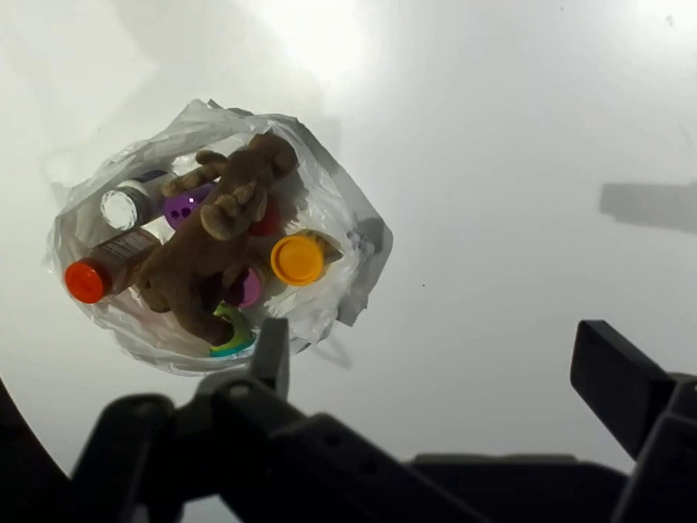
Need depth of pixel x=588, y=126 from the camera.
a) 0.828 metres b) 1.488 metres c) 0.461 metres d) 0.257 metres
c
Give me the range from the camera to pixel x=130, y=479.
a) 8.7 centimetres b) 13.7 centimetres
a
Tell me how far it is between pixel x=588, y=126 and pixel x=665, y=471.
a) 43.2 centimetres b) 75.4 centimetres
a
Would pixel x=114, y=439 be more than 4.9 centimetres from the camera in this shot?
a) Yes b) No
a
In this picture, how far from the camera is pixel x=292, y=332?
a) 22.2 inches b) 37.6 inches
a
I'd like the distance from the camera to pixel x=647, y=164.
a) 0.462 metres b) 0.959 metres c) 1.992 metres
a
